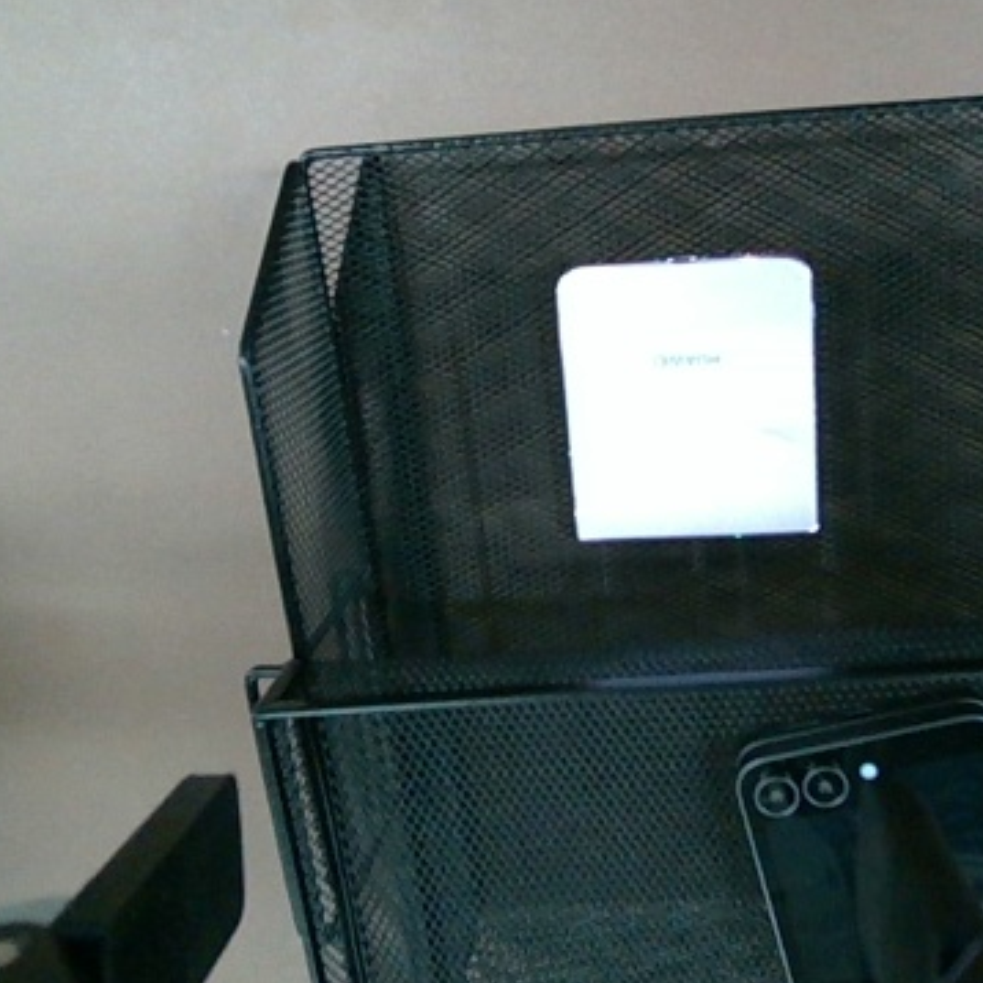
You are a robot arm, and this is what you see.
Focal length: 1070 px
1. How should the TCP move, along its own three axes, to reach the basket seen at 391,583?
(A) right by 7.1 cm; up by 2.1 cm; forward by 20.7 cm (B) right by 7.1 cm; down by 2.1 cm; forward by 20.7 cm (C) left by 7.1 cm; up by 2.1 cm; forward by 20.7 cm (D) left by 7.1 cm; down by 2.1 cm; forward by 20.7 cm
D
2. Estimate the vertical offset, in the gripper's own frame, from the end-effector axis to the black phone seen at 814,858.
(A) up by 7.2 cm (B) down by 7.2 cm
B
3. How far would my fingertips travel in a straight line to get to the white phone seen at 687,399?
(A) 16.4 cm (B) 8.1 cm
A
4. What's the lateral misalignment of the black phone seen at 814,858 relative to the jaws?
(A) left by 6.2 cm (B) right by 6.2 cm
B
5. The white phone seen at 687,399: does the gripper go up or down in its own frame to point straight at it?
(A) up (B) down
A
